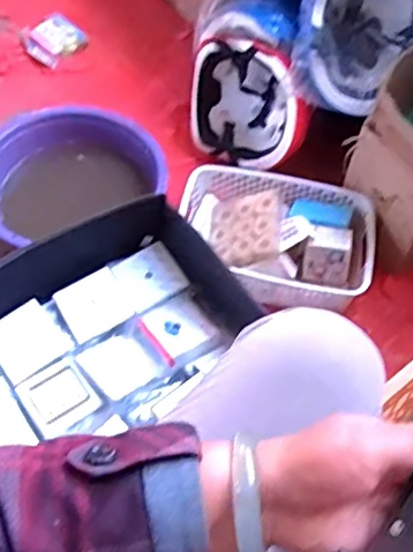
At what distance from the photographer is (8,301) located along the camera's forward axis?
88.9 cm

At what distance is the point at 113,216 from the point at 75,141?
0.879ft

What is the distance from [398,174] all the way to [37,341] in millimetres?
574

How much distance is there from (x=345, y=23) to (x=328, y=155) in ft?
1.018

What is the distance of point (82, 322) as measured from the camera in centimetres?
91.4

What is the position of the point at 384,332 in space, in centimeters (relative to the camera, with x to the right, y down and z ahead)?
(29.3, 9.3, 104.3)

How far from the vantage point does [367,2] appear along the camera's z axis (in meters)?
1.058

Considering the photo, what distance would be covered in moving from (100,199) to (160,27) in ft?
1.390

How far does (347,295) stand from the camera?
0.955 m

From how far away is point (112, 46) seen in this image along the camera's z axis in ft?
4.379

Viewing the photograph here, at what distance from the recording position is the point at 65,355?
0.885 m

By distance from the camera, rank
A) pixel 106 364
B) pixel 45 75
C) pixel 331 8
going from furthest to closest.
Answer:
pixel 45 75 > pixel 331 8 > pixel 106 364

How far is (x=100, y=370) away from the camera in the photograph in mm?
873

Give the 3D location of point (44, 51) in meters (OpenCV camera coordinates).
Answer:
(-0.317, -0.438, 1.326)

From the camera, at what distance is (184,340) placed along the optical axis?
0.884 metres

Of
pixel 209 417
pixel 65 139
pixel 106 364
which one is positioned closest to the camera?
pixel 209 417

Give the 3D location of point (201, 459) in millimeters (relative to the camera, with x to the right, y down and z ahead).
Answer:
(-3, 99, 342)

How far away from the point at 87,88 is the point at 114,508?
108.8 centimetres

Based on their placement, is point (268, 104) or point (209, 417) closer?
point (209, 417)

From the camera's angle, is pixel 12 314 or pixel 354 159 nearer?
pixel 12 314

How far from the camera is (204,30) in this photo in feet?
3.650

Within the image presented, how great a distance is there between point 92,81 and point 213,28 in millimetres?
306

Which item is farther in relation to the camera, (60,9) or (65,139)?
(60,9)
